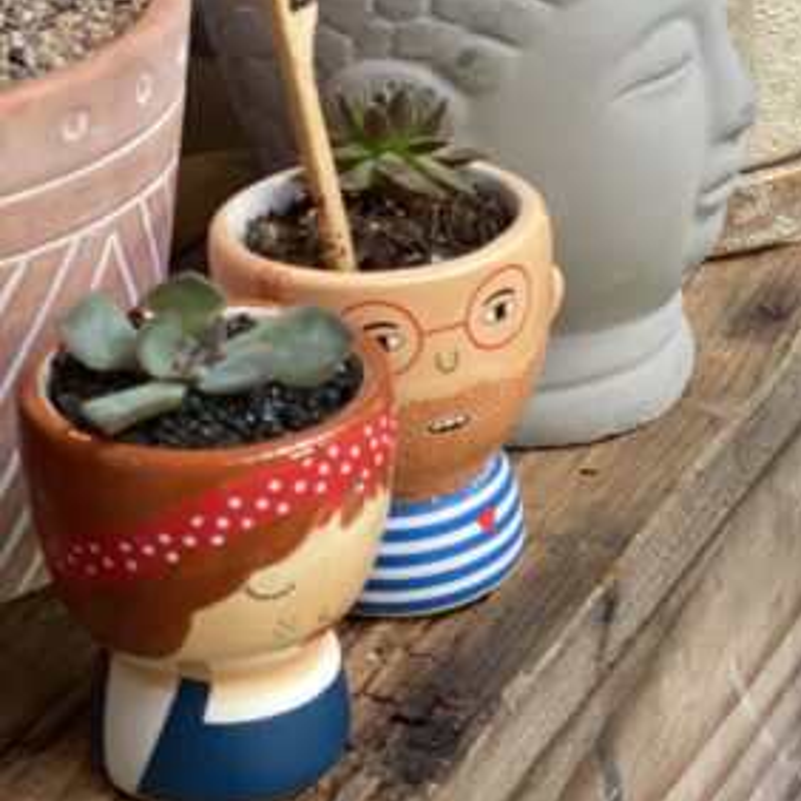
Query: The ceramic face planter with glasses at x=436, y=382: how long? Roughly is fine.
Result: 8 cm
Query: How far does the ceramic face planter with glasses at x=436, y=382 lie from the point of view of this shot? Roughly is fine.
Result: 74 cm
